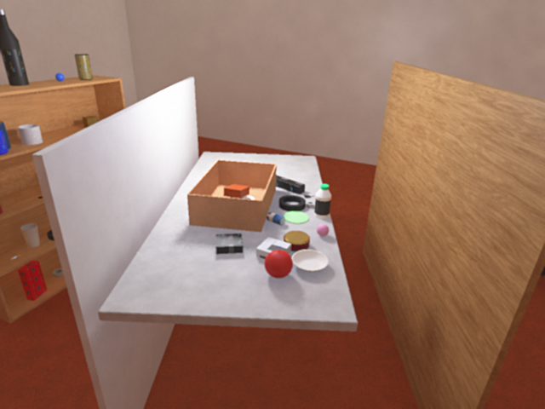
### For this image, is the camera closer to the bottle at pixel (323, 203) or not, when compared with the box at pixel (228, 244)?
No

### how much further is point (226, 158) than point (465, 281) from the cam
0.91 m behind.

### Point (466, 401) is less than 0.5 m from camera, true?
No

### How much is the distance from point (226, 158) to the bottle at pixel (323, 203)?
Approximately 0.82 m.

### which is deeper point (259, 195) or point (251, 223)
The more distant is point (259, 195).

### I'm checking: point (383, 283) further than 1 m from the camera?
Yes

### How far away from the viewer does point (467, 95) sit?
It's 1.09 m away.

